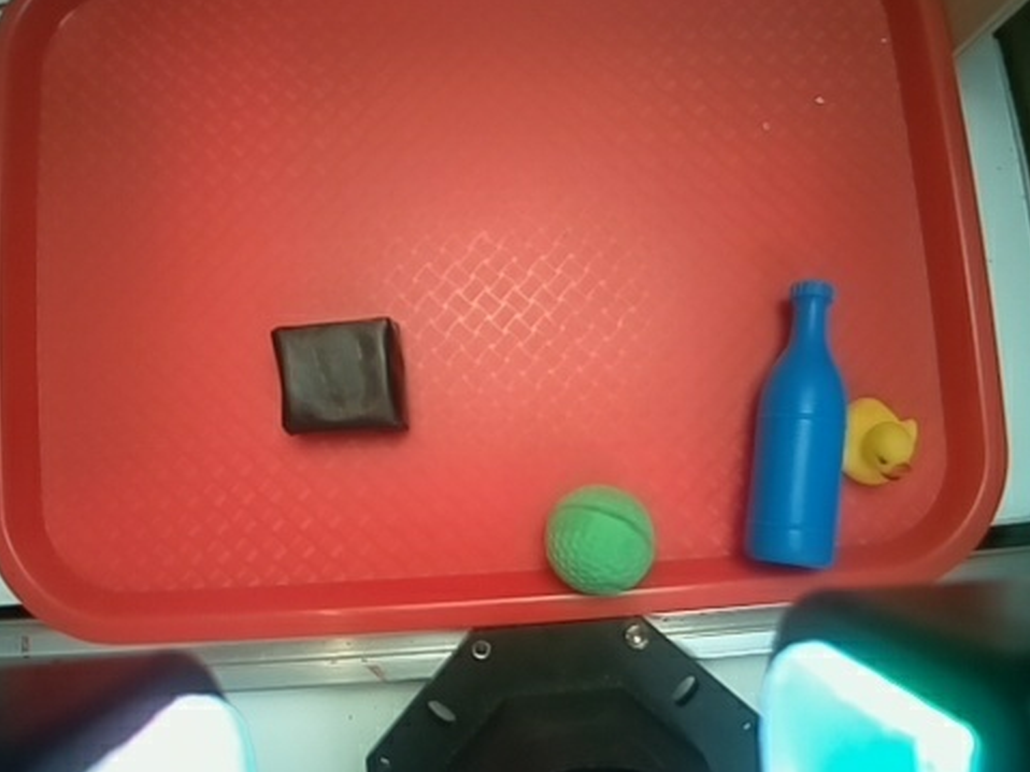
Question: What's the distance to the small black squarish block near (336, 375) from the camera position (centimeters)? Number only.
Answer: 27.2

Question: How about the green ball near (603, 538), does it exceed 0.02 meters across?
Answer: Yep.

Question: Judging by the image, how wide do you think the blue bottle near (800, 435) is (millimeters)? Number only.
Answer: 31

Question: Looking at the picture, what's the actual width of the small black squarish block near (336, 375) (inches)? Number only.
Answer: 1.9

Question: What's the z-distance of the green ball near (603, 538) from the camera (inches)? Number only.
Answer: 10.0

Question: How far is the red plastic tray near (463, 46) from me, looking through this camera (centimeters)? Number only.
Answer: 30.0

